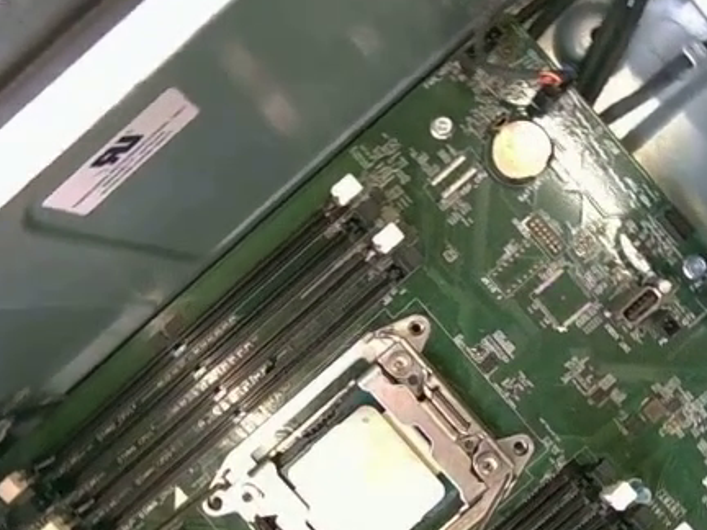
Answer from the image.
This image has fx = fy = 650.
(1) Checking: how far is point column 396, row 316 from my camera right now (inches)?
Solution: Maybe 8.9 inches.
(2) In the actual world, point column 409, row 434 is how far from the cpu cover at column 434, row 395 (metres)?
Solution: I'd say 0.016 metres.
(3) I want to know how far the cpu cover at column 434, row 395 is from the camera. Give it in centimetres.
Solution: About 21.7 centimetres.
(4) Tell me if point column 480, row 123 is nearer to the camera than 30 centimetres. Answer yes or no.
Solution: yes
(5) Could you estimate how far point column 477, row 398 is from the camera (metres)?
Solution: About 0.223 metres from the camera.
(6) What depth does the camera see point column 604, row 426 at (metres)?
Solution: It's roughly 0.221 metres from the lens.
